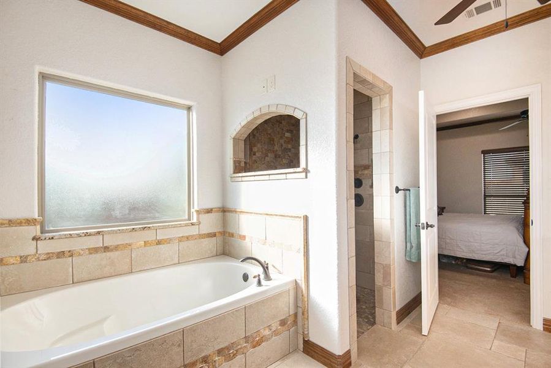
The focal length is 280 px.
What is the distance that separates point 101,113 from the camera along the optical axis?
225 cm

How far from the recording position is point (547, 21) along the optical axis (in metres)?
2.23

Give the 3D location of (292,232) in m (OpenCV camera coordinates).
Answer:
(0.13, 0.37, 2.09)

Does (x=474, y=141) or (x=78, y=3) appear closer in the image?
(x=78, y=3)

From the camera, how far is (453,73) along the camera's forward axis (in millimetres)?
2734

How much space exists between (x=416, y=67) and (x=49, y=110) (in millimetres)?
3314

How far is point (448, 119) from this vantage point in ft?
14.6

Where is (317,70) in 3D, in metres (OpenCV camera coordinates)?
(0.30, -0.79, 1.93)

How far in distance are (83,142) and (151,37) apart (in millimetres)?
1073

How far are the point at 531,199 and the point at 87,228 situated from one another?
11.8 ft

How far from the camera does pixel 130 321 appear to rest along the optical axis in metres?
2.08

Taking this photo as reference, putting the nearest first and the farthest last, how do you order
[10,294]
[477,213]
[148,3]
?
1. [10,294]
2. [148,3]
3. [477,213]

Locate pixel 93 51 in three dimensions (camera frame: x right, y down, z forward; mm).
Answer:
(-1396, -1013, 2109)

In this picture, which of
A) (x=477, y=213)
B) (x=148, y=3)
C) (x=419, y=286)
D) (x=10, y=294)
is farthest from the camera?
(x=477, y=213)

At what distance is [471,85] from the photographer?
2.62 meters

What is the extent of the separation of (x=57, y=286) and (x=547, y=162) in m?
3.82

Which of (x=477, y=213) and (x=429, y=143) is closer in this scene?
(x=429, y=143)

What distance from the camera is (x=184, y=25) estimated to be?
8.09ft

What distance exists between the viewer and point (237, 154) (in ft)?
9.02

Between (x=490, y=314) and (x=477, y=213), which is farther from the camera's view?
(x=477, y=213)

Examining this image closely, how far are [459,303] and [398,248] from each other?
1.07 metres

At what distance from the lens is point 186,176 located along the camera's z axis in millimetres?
2721

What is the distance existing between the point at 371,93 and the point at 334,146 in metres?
0.89
